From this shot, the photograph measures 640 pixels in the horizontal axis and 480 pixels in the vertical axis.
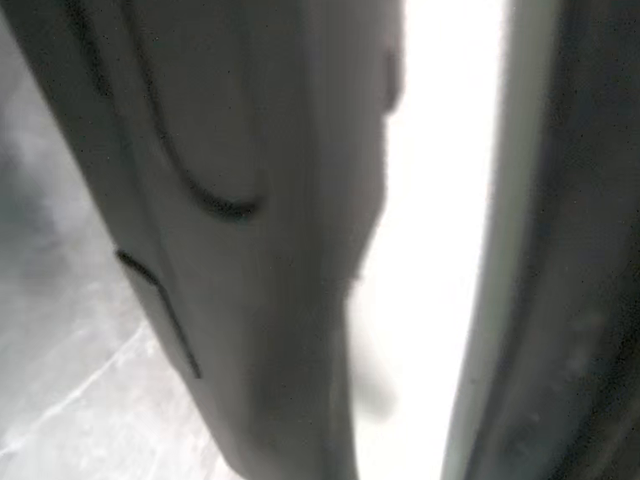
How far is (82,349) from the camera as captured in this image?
0.444 ft

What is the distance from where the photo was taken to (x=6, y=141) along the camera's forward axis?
10.3cm

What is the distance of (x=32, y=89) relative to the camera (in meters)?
0.105

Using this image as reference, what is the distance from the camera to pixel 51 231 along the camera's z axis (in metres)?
0.118

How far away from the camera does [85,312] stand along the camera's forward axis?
0.133 meters

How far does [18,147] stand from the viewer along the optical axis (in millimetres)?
105

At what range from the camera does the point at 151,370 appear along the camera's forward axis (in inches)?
6.41

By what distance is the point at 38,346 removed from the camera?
0.122 meters
